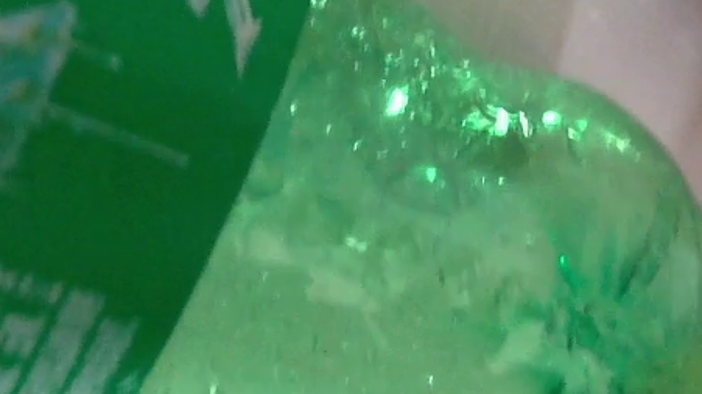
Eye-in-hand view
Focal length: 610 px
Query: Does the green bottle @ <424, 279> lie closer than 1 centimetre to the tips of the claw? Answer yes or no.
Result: No.
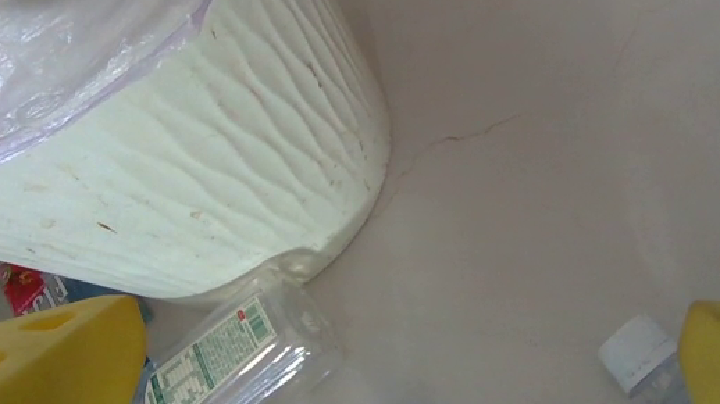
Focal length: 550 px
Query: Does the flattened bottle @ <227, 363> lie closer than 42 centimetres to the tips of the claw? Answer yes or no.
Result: Yes.
